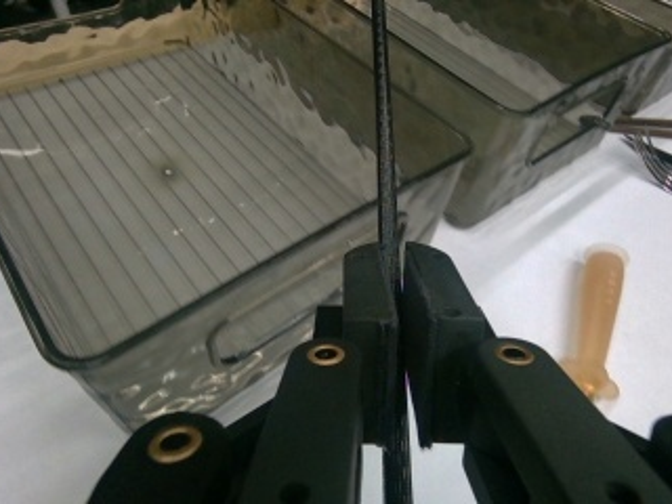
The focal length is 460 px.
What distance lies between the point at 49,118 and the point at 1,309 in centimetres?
13.0

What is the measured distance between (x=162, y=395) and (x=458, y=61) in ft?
1.07

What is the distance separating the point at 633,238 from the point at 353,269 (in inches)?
9.29

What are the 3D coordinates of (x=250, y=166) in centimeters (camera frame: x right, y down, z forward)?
(-4.8, -4.9, 26.2)

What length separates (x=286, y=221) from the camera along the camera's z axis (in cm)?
24.0

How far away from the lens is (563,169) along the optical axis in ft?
0.95

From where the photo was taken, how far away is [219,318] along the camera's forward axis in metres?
0.13

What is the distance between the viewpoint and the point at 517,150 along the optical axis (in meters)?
0.21

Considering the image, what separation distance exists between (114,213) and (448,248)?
0.567 ft

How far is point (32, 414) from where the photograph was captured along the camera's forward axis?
0.17 meters

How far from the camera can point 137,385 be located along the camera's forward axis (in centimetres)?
12.7

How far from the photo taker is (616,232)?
260 mm

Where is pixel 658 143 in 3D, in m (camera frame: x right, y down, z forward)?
(0.234, -0.078, 0.320)

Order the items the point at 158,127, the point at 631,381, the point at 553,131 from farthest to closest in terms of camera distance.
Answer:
the point at 158,127 > the point at 553,131 > the point at 631,381

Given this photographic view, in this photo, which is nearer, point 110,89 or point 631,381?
point 631,381

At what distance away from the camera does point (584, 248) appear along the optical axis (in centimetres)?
25.0

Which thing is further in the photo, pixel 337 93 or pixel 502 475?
pixel 337 93
